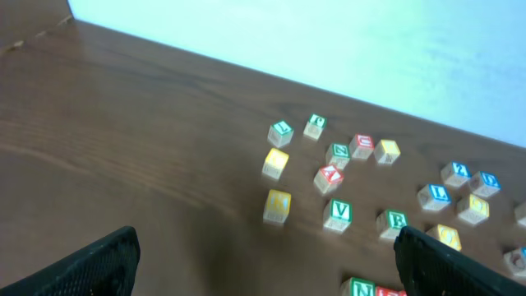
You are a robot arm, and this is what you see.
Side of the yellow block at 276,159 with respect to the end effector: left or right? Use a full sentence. From the hand's current position, the yellow block at 276,159 is to the right.
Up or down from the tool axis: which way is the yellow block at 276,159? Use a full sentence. To aim directly at the yellow block at 276,159, the end effector must shift, in its own frame, down.
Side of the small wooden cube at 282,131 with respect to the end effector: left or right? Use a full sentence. From the hand's current position, the small wooden cube at 282,131 is to the right.
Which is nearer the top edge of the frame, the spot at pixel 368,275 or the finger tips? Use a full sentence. The finger tips are nearer the top of the frame than the spot at pixel 368,275.
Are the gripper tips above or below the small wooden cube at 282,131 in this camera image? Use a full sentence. The gripper tips appear below the small wooden cube at 282,131 in the camera image.
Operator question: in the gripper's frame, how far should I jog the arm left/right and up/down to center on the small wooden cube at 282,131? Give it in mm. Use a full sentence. To line the gripper up with the small wooden cube at 282,131 in its own frame, it should move 28 mm to the right and 96 mm down.
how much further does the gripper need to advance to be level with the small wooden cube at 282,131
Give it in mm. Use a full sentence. The gripper's remaining advance to be level with the small wooden cube at 282,131 is 337 mm.
